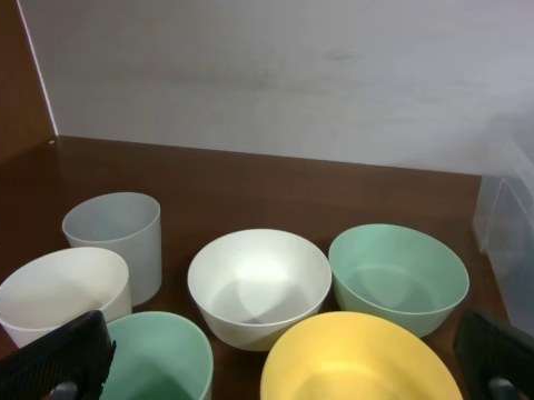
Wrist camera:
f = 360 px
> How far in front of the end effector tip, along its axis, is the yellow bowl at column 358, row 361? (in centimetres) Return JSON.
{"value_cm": 11.5}
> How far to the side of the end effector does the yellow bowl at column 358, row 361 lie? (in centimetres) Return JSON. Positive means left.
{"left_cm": -5.3}
